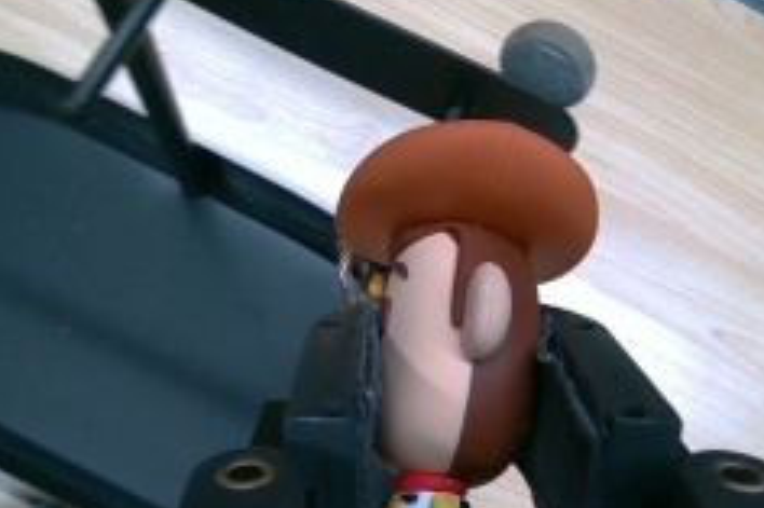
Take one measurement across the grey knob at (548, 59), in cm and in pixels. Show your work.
Actual span ≈ 4.8 cm
Opposite edges: (508, 39), (592, 81)
Apparent span = √((592 - 508)² + (81 - 39)²) = 94 px
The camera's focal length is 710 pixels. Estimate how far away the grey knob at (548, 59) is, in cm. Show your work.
Depth = focal length × actual span / apparent span = 710 × 4.8 / 94 = 36.3 cm
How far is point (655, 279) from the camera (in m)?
0.342
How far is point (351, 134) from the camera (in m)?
0.339
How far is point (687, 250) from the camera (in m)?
0.346
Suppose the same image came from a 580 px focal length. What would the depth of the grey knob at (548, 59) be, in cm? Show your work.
Depth = focal length × actual span / apparent span = 580 × 4.8 / 94 = 29.6 cm
